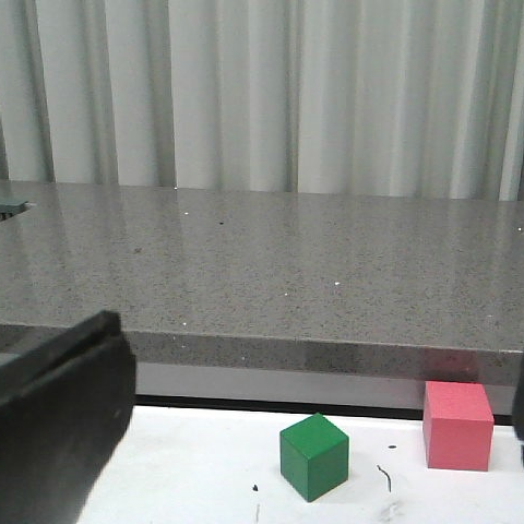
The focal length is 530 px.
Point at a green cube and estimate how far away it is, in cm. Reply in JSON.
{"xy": [313, 447], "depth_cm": 48.9}
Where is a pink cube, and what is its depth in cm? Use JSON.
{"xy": [457, 425], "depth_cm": 51.5}
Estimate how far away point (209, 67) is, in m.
1.14
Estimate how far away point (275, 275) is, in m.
0.75
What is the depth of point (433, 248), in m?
0.86
